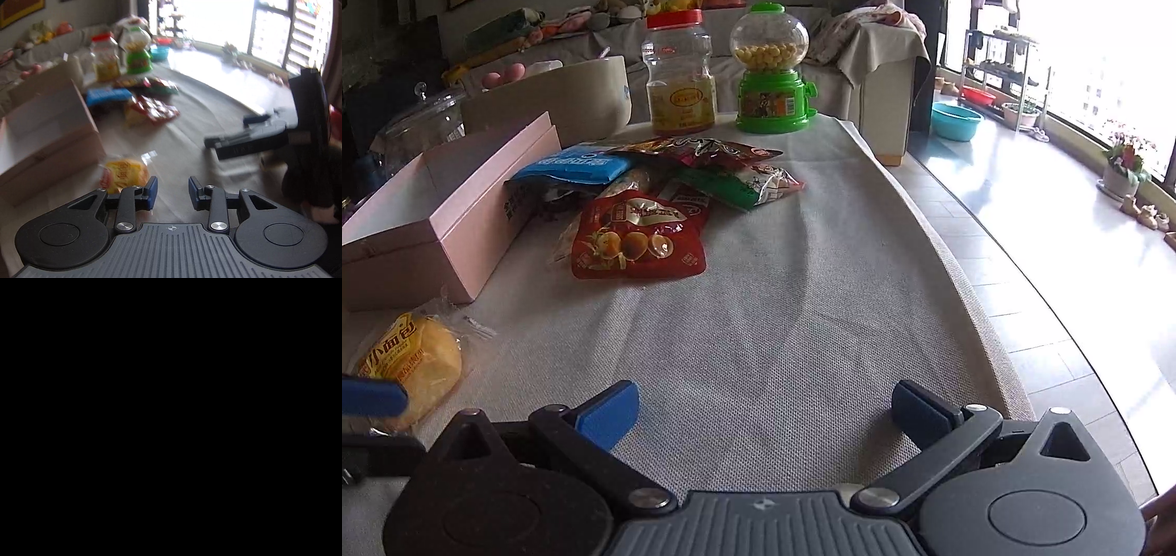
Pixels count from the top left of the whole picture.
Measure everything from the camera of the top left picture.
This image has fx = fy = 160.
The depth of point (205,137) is 0.26 meters.
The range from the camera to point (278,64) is 2.02 meters.
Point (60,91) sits 0.25 meters from the camera.
